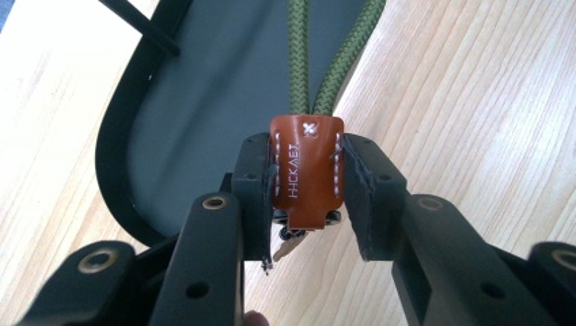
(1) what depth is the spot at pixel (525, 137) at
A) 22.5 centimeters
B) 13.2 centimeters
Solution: A)
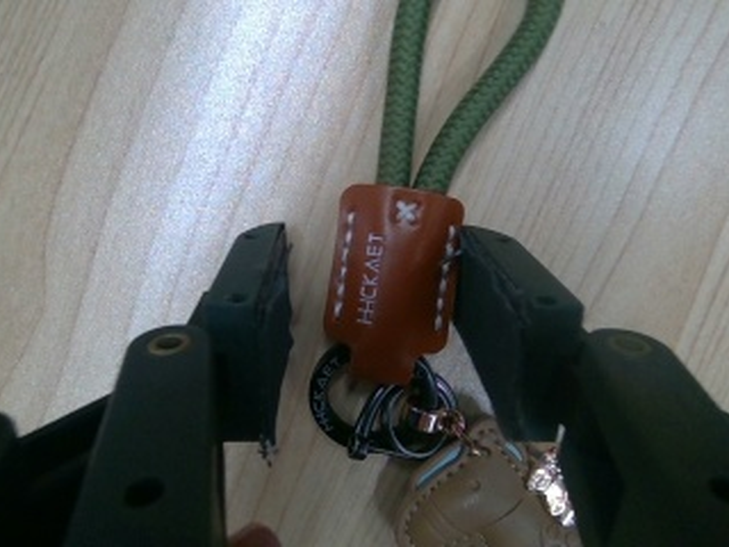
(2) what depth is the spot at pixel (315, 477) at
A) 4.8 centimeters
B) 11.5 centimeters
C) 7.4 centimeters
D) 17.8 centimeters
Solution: B)
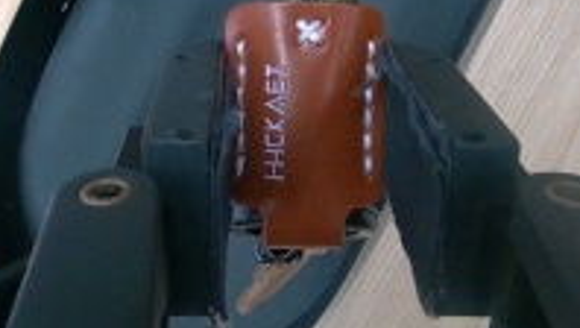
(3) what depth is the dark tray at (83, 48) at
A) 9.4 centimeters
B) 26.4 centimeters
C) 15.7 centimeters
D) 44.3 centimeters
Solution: B)
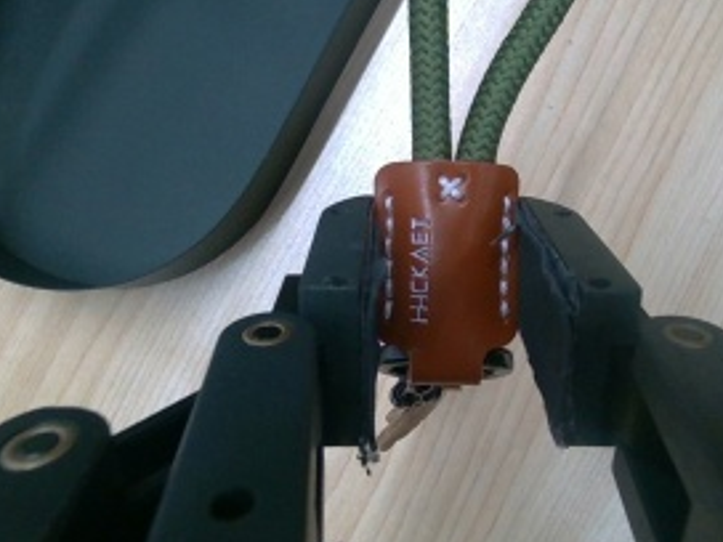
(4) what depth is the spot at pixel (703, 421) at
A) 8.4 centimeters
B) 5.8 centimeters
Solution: B)
